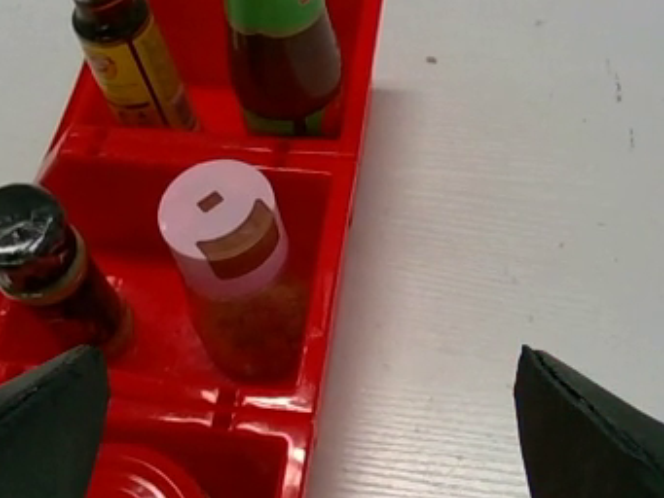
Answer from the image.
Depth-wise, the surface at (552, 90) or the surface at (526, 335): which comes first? the surface at (526, 335)
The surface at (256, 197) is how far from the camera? 30.1 centimeters
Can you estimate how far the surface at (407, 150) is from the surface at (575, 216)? 10.1 centimeters
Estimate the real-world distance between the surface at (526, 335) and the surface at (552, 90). 16.2 centimeters
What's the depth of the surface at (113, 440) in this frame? 30.0 centimeters
